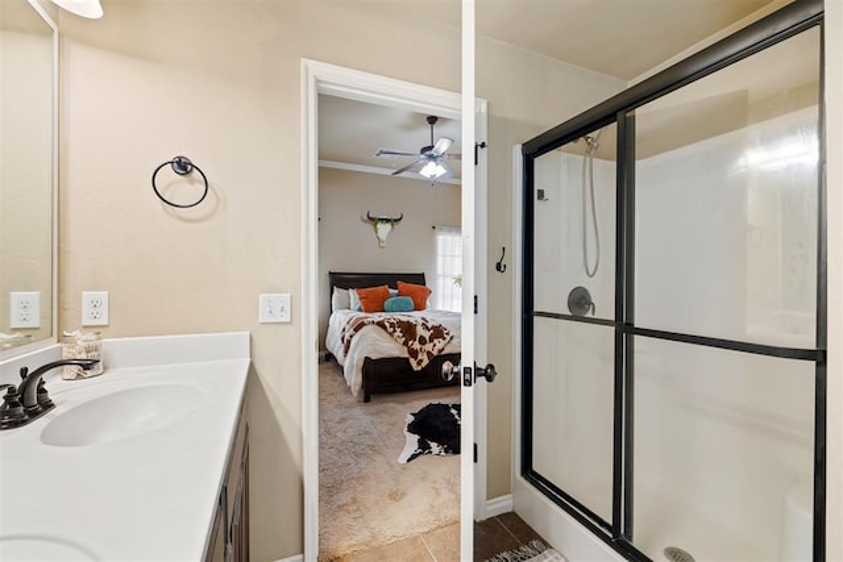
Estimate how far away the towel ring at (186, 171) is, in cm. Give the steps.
Edge pixels: (150, 182), (209, 183)
Physical size ~ 22.5 cm
Apparent size = sqrt((209 - 150)**2 + (183 - 182)**2) = 59 px
Focal length ~ 360 px
Distance from the camera = focal length * physical size / apparent size = 360 * 22.5 / 59 = 137.3 cm
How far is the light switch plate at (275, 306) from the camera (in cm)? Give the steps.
Edge pixels: (258, 308), (291, 308)
Physical size ~ 13.9 cm
Apparent size = 291 - 258 = 33 px
Distance from the camera = focal length * physical size / apparent size = 360 * 13.9 / 33 = 151.6 cm
